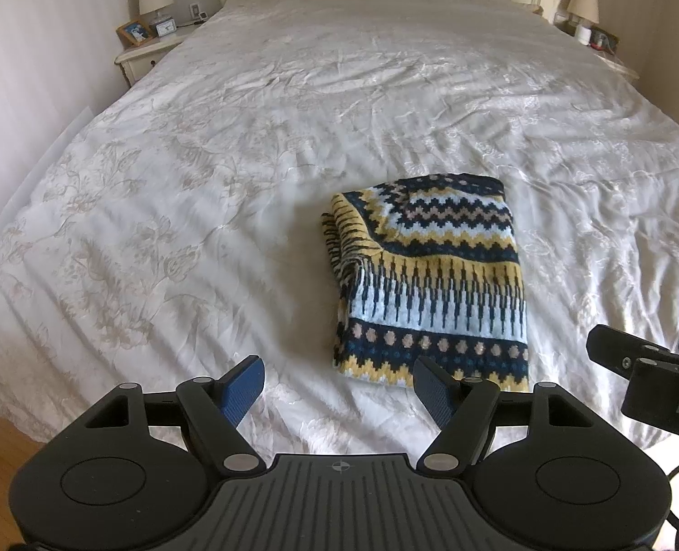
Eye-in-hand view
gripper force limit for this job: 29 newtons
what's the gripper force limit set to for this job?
the gripper force limit is 29 newtons.
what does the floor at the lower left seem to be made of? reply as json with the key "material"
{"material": "wood"}
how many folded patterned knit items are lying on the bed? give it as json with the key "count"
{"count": 1}
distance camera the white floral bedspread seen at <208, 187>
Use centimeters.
43.4
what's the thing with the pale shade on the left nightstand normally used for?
it's normally used for lighting up the room.
